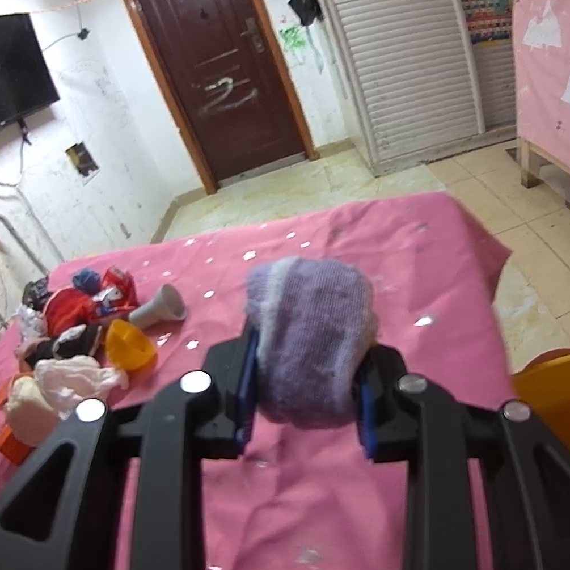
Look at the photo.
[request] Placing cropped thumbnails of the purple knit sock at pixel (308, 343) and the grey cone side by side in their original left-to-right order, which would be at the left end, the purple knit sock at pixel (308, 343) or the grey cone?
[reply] the grey cone
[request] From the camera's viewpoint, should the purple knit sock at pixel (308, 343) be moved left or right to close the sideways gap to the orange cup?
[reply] left
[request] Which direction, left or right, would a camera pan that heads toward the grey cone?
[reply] left
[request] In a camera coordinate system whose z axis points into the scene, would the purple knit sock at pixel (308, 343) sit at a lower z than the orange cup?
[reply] yes
